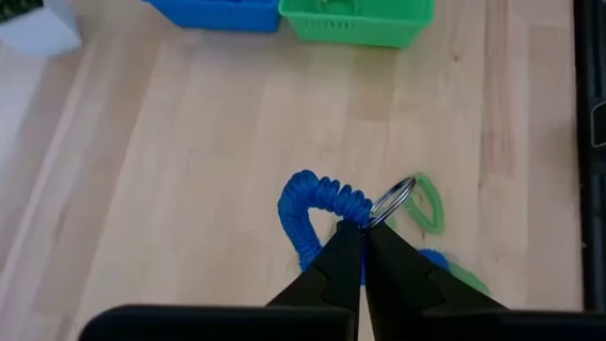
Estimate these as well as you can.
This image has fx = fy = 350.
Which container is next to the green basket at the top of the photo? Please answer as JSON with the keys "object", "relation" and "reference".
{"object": "blue container", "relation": "next to", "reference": "green basket"}
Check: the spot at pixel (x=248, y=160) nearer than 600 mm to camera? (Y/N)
Y.
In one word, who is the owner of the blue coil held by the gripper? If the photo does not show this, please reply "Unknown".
Unknown
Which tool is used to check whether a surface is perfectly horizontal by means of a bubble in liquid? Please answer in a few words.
A spirit level
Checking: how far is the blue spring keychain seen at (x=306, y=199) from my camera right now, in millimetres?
120
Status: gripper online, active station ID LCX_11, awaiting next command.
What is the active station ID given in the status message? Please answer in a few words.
LCX_11
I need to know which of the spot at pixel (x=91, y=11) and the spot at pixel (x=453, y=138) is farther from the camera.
spot at pixel (x=91, y=11)
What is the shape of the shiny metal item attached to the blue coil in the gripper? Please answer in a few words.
A round ring
